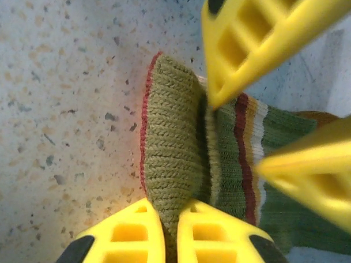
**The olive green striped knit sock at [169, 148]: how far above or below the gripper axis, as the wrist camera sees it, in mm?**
28 up

